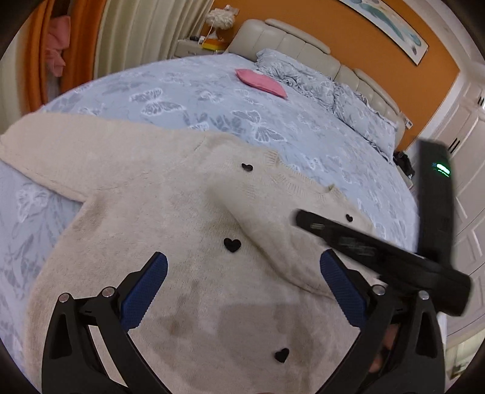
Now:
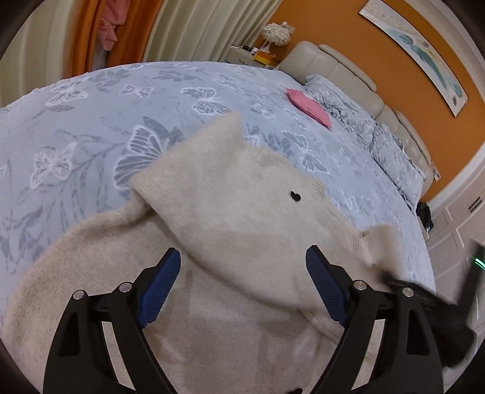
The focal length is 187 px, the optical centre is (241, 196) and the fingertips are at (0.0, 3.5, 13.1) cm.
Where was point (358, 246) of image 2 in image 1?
[324, 200]
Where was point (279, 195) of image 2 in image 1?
[229, 170]
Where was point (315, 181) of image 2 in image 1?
[268, 150]
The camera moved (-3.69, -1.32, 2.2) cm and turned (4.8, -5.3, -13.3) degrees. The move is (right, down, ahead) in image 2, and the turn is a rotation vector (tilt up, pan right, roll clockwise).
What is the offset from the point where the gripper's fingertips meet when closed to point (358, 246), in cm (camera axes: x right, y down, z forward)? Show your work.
Same point in image 1: (324, 200)
Lens distortion: too large to triangulate
Depth by eye ≈ 28.2 cm
Right of the camera ≈ 21.1 cm
Down from the camera ≈ 9.0 cm
From the fingertips = (right, down, depth) − fingertips = (21.1, 9.0, 28.2) − (0.0, 3.5, 13.1) = (21.1, 5.5, 15.1) cm
Would the fingertips close on that exact spot? no
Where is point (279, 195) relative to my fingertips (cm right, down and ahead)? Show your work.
Same point in image 1: (229, 170)
Lens distortion: small
Corrected for the turn = (229, 170) rotated by (-4.8, 5.3, 13.3) degrees = (251, 186)
Disparity in x = 251 − 279 = -28 px
Pixels from centre = 251 − 241 = 10 px
Depth = (focal length × move right − pixels from centre × move ahead) / disparity = (187 × (-3.69) − 10 × 2.2) / (-28) = (-690.03 − 22) / (-28) = -712.03 / (-28) = 25.4 cm
Right of the camera = (x − centre x) × depth / focal length = (279 − 241) × 25.4 / 187 = 5.2 cm
Down from the camera = (y − centre y) × depth / focal length = (195 − 196) × 25.4 / 187 = -0.1 cm
From the fingertips = (right, down, depth) − fingertips = (5.2, -0.1, 25.4) − (0.0, 3.5, 13.1) = (5.2, -3.6, 12.3) cm
Would the fingertips close on that exact spot? no
